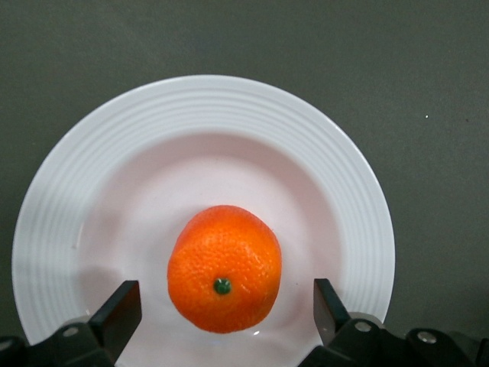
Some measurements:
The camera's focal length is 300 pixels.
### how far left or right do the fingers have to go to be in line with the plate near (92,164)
3.0 inches left.

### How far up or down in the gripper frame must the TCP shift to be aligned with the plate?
2.9 inches up.

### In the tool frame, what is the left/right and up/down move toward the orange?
0.0 inches left; 1.0 inches up.

